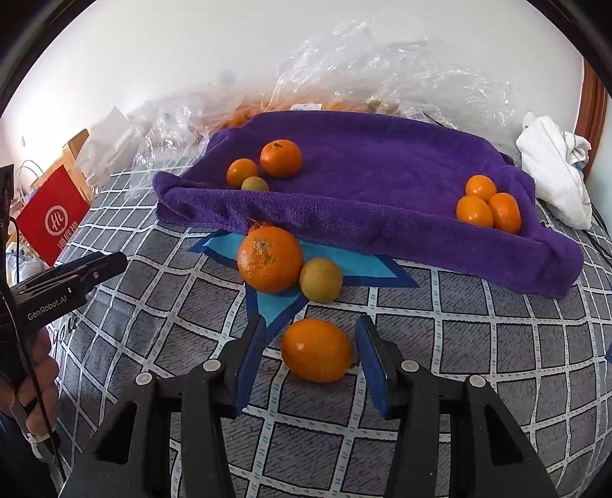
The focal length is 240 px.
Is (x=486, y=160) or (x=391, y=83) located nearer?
(x=486, y=160)

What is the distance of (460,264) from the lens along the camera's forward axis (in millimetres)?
142

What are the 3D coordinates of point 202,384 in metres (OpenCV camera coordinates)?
(-0.035, 0.040, 0.064)

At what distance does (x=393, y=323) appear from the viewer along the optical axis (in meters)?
0.130

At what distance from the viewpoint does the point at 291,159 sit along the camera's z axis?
0.211 m

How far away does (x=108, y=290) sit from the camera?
0.162 meters

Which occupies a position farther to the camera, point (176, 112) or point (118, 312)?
point (176, 112)

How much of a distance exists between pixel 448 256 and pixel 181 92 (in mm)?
630

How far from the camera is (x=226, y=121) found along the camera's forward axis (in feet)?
1.044

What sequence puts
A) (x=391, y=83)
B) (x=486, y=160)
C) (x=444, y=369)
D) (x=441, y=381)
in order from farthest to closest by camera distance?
(x=391, y=83) > (x=486, y=160) > (x=444, y=369) > (x=441, y=381)

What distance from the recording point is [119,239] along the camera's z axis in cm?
20.9

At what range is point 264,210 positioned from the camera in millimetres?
166

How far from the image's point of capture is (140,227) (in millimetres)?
218

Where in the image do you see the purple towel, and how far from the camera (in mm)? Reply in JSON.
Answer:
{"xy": [383, 184], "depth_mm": 211}

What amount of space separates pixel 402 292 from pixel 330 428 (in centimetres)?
9.4

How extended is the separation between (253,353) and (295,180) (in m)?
0.180

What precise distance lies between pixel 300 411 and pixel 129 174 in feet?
1.422

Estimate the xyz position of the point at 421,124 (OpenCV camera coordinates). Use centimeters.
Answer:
(14.7, -18.0, 24.9)
